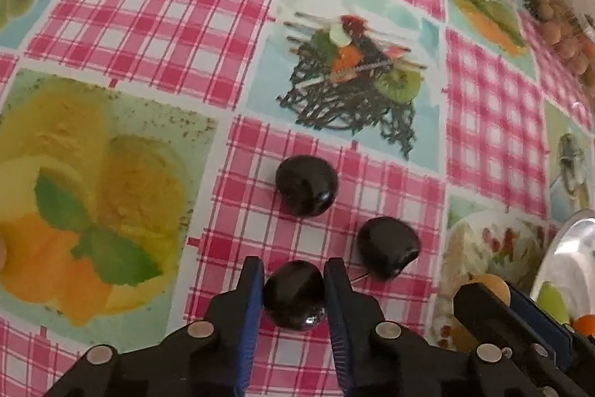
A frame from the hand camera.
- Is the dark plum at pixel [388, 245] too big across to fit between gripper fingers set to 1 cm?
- yep
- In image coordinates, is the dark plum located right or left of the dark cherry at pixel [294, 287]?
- right
